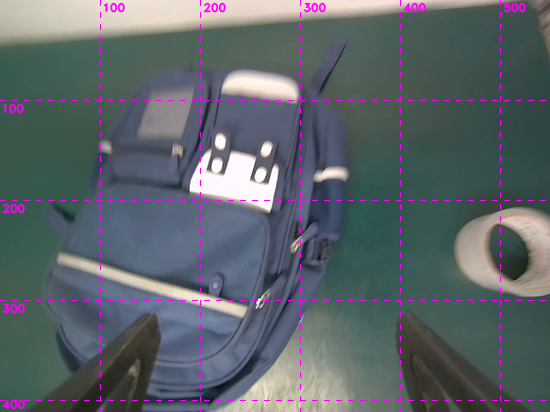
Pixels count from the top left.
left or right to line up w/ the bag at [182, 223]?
Left.
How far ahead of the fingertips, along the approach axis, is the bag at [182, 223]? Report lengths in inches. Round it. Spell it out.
Seven inches.
